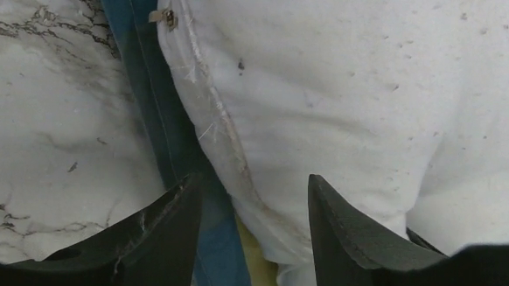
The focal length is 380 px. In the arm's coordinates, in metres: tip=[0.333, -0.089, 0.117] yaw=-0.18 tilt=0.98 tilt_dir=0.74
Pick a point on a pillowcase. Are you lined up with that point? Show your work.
Pillowcase: pixel (318, 85)
Where the gripper would land if lowered straight down: (141, 146)
Offset right in the image ~ 0.024 m
Offset up in the image ~ 0.037 m
Image right, in the arm's axes = (cos(yaw), sin(yaw)) = (cos(-0.18), sin(-0.18)) = (0.984, -0.179)
Image up, in the arm's axes = (-sin(yaw), cos(yaw)) = (0.179, 0.984)
Move = offset right * image right + offset up * image up = 0.024 * (0.984, -0.179) + 0.037 * (0.179, 0.984) = (0.030, 0.032) m
Target = tip + move = (0.333, -0.089) + (0.030, 0.032) = (0.363, -0.057) m
Length of the move = sqrt(0.030**2 + 0.032**2) = 0.044 m
Lined up (within 0.02 m)? 0.044 >= 0.02, so no
